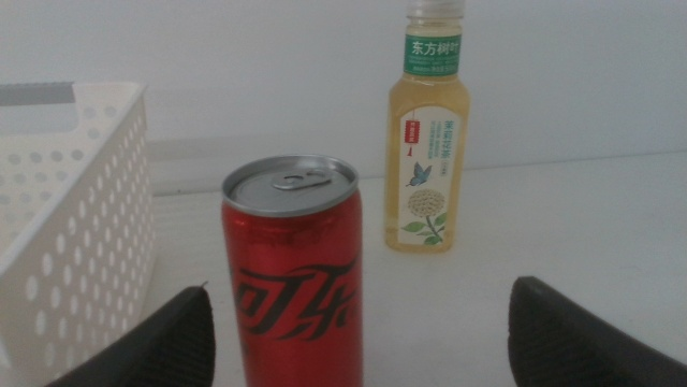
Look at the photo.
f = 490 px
Input: Is the tea bottle less than 100 millimetres from the gripper's fingertips? Return JSON.
Output: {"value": false}
Input: Looking down the gripper's axis, how far ahead of the tips is the can in mm? Return JSON.
Output: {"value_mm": 53}
Input: Lateral offset, tool tip to the can in mm? Return JSON. Positive means right.
Output: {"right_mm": -21}
